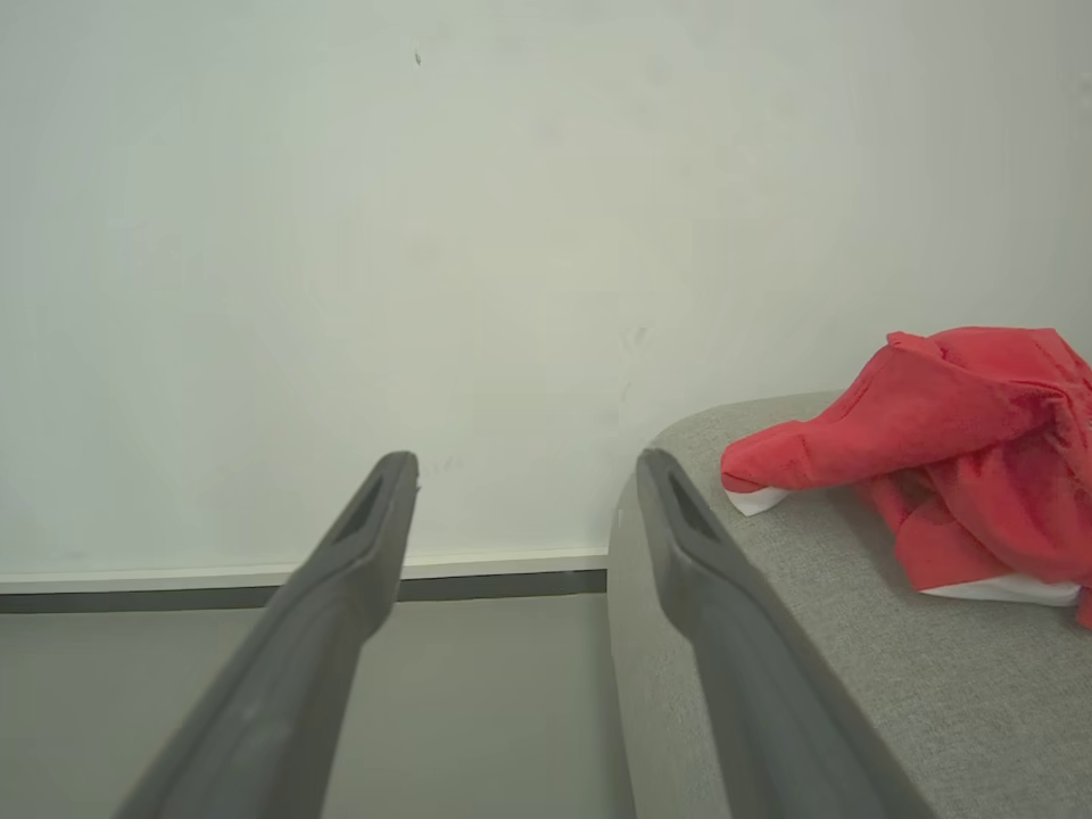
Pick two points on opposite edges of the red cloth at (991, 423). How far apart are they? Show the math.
Physical size ≈ 10.9 cm
Edges: (956, 583), (1013, 329)
Size in pixels = √((1013 - 956)² + (583 - 329)²) = 260 px
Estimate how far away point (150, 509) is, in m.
0.653
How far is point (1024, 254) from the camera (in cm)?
49.7
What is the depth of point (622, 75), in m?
0.438
